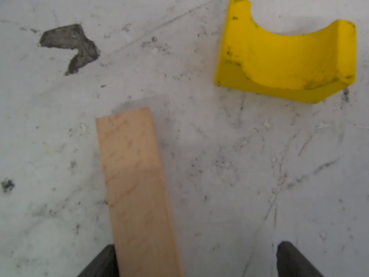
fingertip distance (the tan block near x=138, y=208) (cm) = 3
